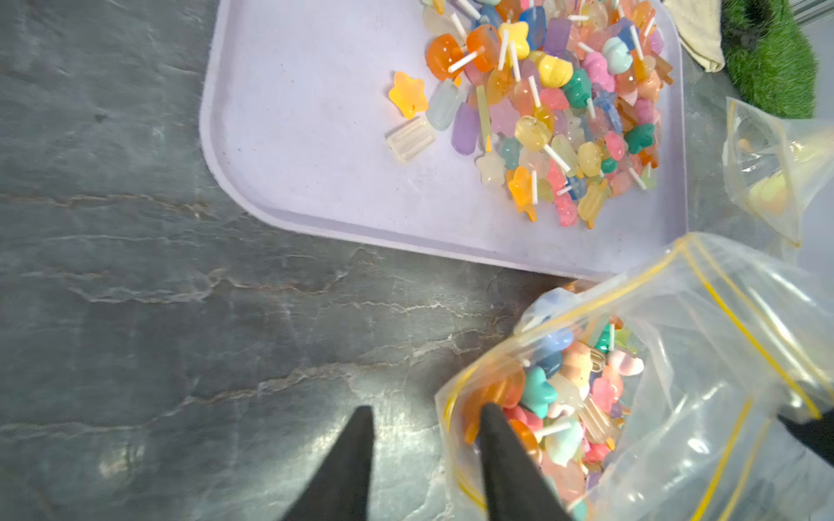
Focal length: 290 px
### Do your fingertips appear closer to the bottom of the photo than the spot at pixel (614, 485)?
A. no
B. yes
A

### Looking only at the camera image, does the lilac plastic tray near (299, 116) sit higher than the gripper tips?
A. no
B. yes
B

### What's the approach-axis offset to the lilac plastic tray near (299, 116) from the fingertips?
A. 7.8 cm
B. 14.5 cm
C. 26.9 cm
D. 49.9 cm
A

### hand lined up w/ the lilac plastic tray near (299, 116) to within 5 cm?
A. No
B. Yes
A

